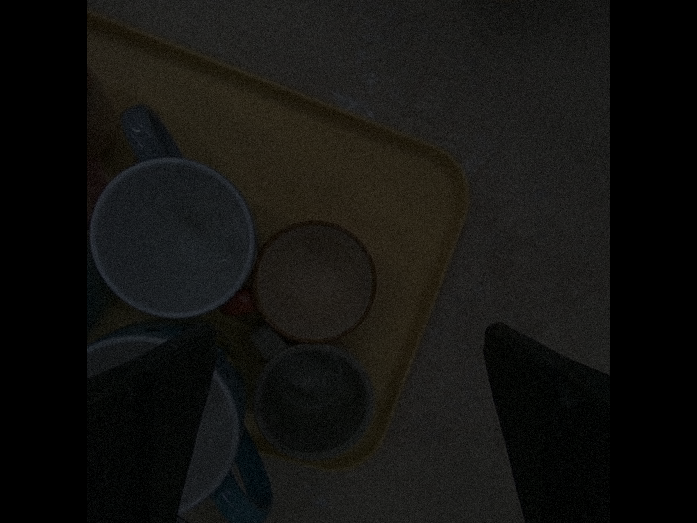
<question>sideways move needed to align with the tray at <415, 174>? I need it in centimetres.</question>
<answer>right by 4.1</answer>
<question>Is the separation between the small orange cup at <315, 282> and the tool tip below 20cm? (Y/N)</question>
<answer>Y</answer>
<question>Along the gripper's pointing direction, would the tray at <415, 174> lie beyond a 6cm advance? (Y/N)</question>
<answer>Y</answer>
